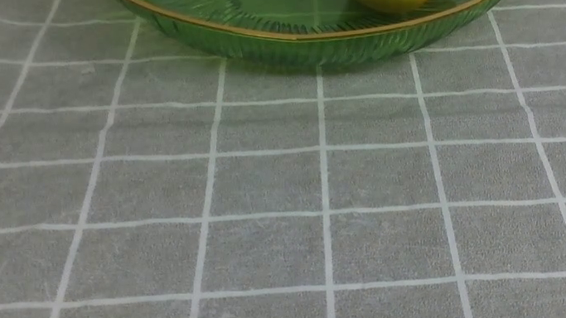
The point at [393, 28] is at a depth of 334 millimeters.
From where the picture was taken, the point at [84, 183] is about 322 millimeters away.
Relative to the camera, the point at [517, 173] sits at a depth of 306 millimeters.
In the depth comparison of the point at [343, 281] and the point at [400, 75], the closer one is the point at [343, 281].
